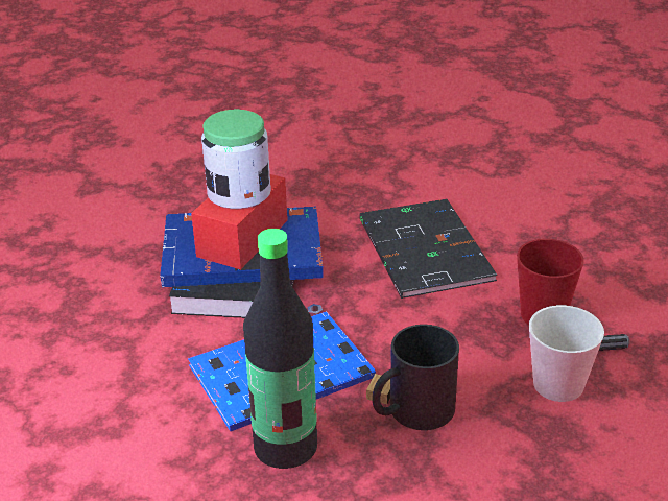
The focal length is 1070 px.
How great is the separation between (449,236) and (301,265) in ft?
0.836

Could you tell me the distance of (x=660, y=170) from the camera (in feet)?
5.800

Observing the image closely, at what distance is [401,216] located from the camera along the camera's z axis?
165.0 centimetres

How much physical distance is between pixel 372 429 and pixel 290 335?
0.220m

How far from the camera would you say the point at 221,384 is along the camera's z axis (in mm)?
1345

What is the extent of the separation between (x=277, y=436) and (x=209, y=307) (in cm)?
30.8

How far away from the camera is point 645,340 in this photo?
1414mm

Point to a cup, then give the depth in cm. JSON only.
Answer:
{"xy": [547, 263], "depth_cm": 145.5}

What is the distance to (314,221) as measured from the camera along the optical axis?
156.9 cm

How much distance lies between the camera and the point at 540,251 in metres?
1.446

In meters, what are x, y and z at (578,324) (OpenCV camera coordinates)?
(0.307, 0.092, 1.332)

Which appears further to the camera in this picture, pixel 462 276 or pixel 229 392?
pixel 462 276

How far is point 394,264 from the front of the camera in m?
1.547

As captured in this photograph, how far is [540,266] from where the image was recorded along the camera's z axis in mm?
1458

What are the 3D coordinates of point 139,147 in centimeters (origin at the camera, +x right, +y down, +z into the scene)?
(-33.7, -17.8, 186.0)

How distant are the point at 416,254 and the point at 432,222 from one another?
8.7cm

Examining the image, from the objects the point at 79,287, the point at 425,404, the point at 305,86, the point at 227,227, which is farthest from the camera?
the point at 305,86

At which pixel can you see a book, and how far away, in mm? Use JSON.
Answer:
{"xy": [426, 248], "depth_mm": 1578}

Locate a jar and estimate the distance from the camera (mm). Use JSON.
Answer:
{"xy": [236, 159], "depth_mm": 1410}

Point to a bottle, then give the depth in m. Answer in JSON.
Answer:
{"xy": [280, 362], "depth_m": 1.148}

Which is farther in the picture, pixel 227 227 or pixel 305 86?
pixel 305 86
